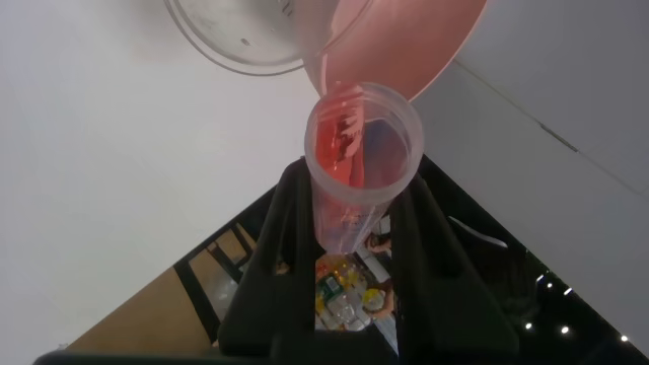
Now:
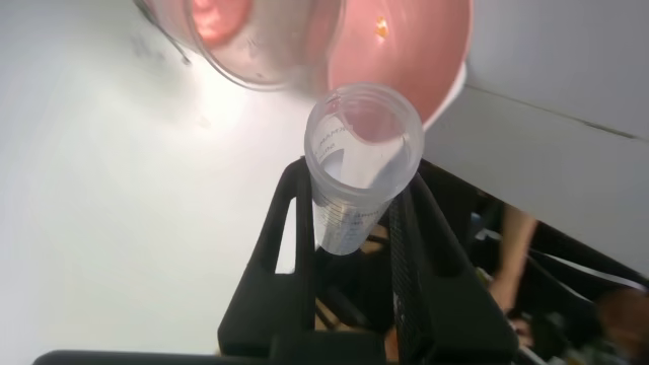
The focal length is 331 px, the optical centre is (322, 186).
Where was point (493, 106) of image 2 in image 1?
[462, 82]
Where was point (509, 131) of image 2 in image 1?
[468, 109]
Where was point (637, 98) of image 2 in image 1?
[597, 120]
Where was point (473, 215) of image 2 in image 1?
hidden
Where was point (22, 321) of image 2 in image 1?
out of view
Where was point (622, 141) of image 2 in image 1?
[565, 151]
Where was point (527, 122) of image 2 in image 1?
[489, 107]
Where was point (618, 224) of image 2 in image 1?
[528, 211]
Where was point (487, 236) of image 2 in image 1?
hidden
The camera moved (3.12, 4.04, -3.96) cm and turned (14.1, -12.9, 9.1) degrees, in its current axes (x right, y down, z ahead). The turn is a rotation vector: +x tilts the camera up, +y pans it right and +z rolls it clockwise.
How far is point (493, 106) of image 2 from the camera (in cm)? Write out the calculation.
In image 1: (462, 82)
Lens distortion: small
With the camera's turn undone = (462, 82) rotated by (-14.1, 12.9, -9.1) degrees = (535, 131)
Parallax in x = 535 - 493 = 42 px
Pixels from centre = 535 - 322 = 213 px
Depth = (focal length · move right - pixels from centre · move ahead) / parallax = (331 · 3.12 - 213 · (-3.96)) / 42 = (1032.72 - (-843.48)) / 42 = 1876.2 / 42 = 44.7 cm
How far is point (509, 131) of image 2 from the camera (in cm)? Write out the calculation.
In image 1: (468, 109)
Lens distortion: small
With the camera's turn undone = (468, 109) rotated by (-14.1, 12.9, -9.1) degrees = (551, 157)
Parallax in x = 551 - 509 = 42 px
Pixels from centre = 551 - 322 = 229 px
Depth = (focal length · move right - pixels from centre · move ahead) / parallax = (331 · 3.12 - 229 · (-3.96)) / 42 = (1032.72 - (-906.84)) / 42 = 1939.56 / 42 = 46.2 cm
